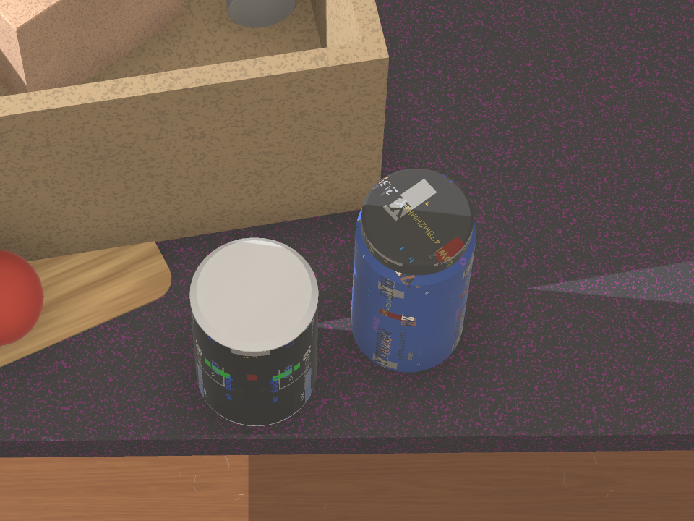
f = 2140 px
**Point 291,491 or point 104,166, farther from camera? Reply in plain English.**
From the camera's viewpoint, the farther of point 291,491 and point 104,166 is point 291,491.

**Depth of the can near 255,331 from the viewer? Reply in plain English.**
Seen from the camera, the can near 255,331 lies at a depth of 1.21m.

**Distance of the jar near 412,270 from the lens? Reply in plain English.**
Along the camera's viewing axis, the jar near 412,270 is 1.21m out.

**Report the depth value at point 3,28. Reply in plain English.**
The depth at point 3,28 is 1.34m.

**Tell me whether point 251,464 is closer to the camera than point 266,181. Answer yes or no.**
No

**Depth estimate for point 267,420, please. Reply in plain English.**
From the viewpoint of this photo, point 267,420 is 1.29m away.

